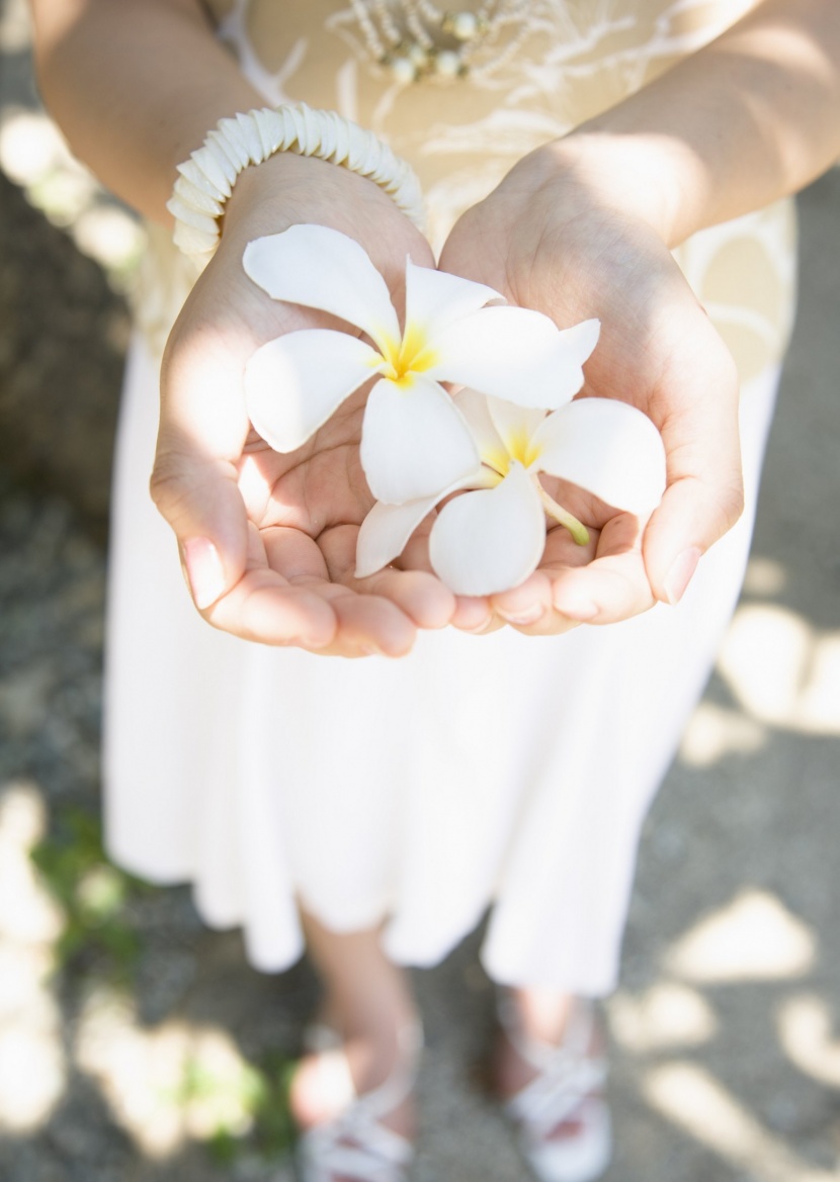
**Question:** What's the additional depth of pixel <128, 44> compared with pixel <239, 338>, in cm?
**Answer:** 8 centimetres farther.

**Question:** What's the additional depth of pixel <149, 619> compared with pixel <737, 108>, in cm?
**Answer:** 13 centimetres farther.

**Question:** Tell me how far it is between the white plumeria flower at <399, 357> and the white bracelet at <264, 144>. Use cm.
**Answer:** I get 8 centimetres.

